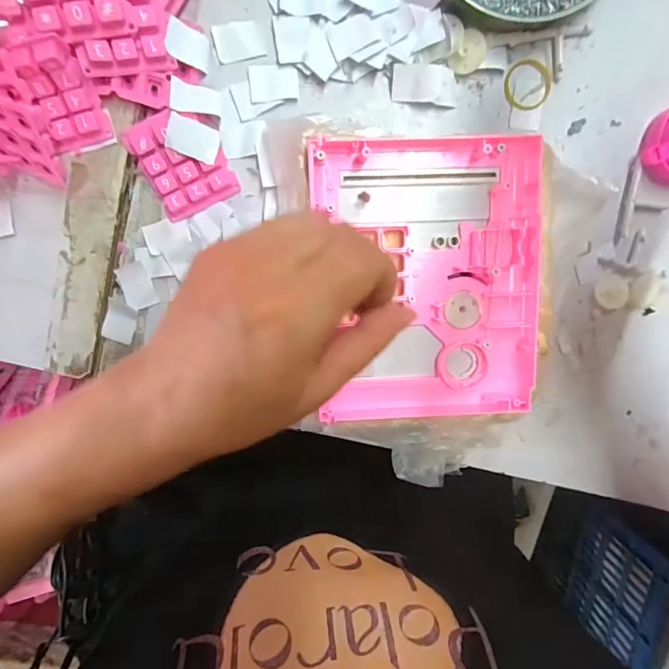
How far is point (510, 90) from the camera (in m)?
0.269
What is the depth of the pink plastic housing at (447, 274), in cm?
25.7
